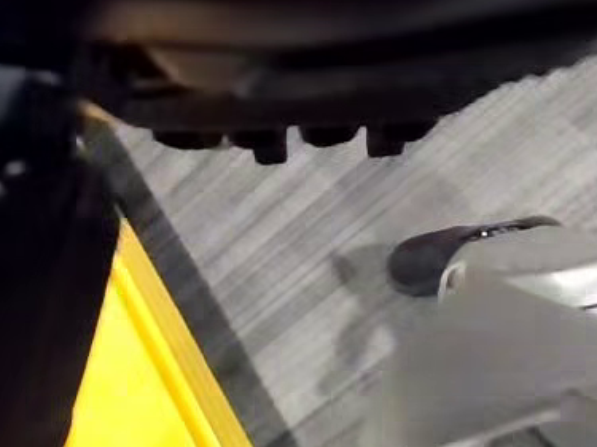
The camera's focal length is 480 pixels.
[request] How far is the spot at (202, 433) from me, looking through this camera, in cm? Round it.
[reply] 46 cm
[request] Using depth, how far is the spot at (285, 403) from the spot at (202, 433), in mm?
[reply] 207 mm
